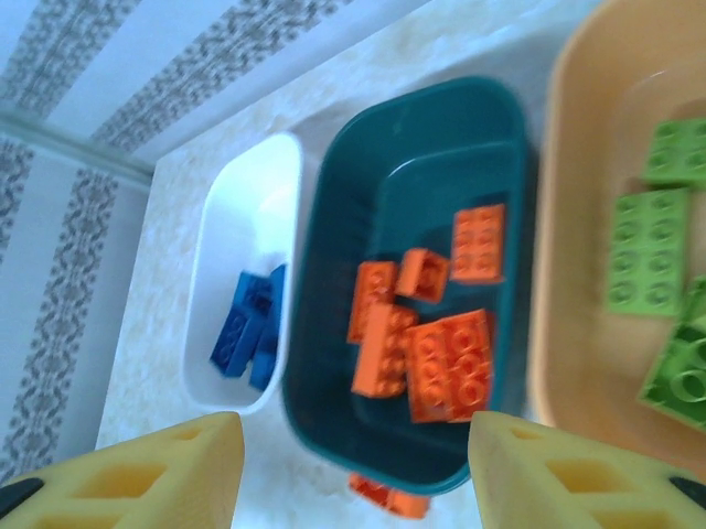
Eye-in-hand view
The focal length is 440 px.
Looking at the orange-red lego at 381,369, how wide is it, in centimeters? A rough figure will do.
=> Maybe 3 cm.
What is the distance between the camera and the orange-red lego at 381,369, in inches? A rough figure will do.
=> The depth is 12 in.
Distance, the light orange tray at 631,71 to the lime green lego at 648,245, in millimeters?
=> It's about 104 mm.
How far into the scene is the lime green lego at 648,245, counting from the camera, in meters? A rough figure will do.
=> Estimated at 0.22 m.
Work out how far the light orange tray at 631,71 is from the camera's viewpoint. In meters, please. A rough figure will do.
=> Somewhere near 0.24 m.
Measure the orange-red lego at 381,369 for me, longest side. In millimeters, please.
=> I'd guess 63 mm.
